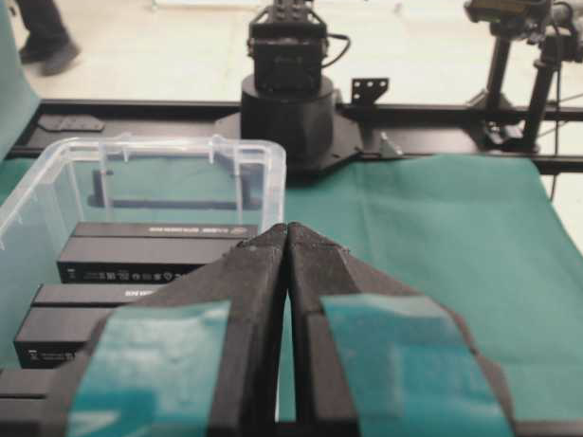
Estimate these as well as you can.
Question: Need to know the nearer one: the surface at (483, 160) or the surface at (492, 319).
Answer: That would be the surface at (492, 319).

Question: Need to know the nearer one: the surface at (307, 167) or the surface at (420, 129).
Answer: That would be the surface at (307, 167).

Question: Need to know the nearer one: the surface at (409, 105) or the surface at (198, 225).
Answer: That would be the surface at (198, 225).

